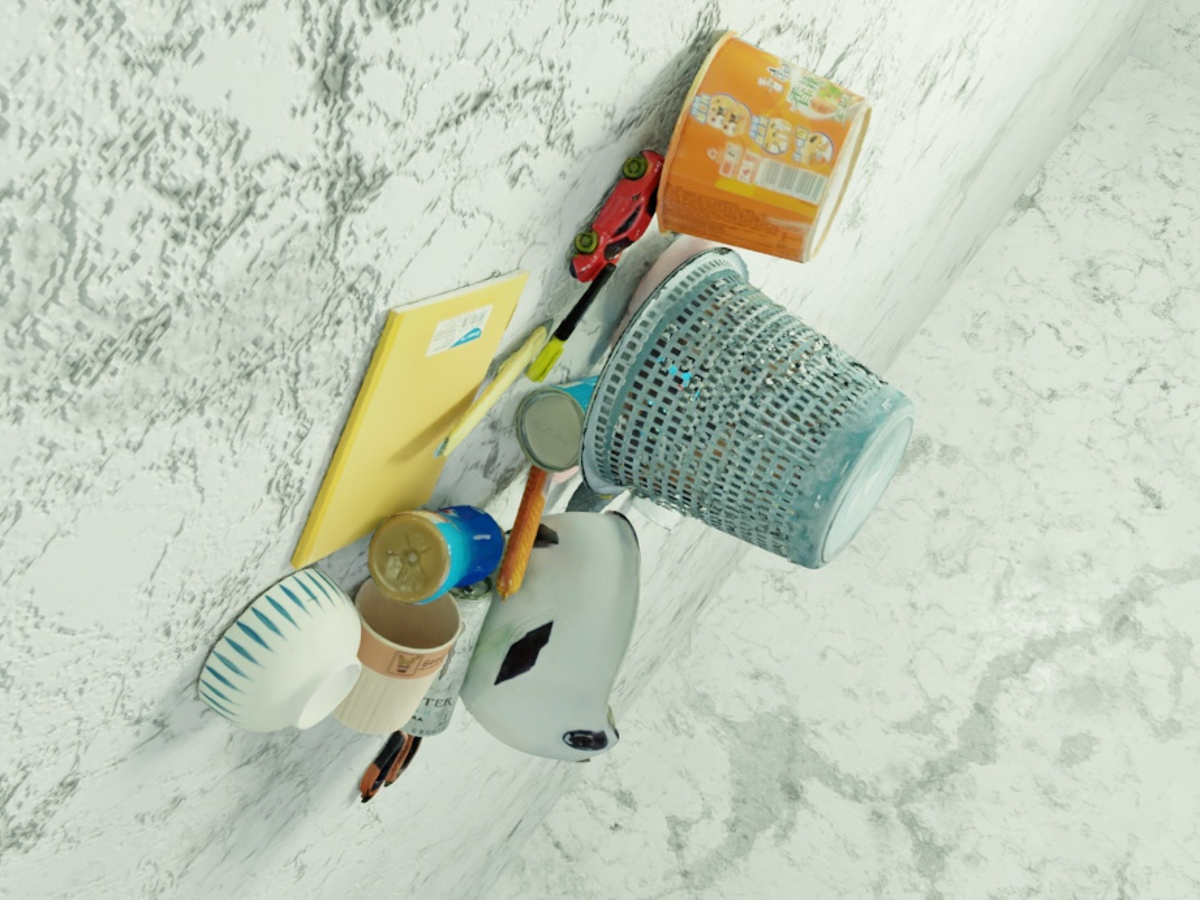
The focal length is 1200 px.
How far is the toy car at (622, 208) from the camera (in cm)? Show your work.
Endpoints: (661, 155), (579, 281)
Physical size ≈ 10.8 cm
Size in the image = sqrt((661 - 579)^2 + (281 - 155)^2) = 150 px
Distance from the camera = focal length * physical size / size in the image = 1200 * 10.8 / 150 = 86.4 cm
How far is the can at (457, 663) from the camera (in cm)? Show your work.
Endpoints: (477, 583), (421, 737)
Physical size ≈ 13.8 cm
Size in the image = sqrt((477 - 421)^2 + (737 - 583)^2) = 164 px
Distance from the camera = focal length * physical size / size in the image = 1200 * 13.8 / 164 = 101.0 cm
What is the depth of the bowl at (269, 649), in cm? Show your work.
Endpoints: (346, 594), (231, 724)
Physical size ≈ 11.7 cm
Size in the image = sqrt((346 - 231)^2 + (724 - 594)^2) = 174 px
Distance from the camera = focal length * physical size / size in the image = 1200 * 11.7 / 174 = 80.7 cm
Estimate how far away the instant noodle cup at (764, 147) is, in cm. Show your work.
Endpoints: (796, 64), (725, 245)
Physical size ≈ 13.8 cm
Size in the image = sqrt((796 - 725)^2 + (245 - 64)^2) = 194 px
Distance from the camera = focal length * physical size / size in the image = 1200 * 13.8 / 194 = 85.4 cm
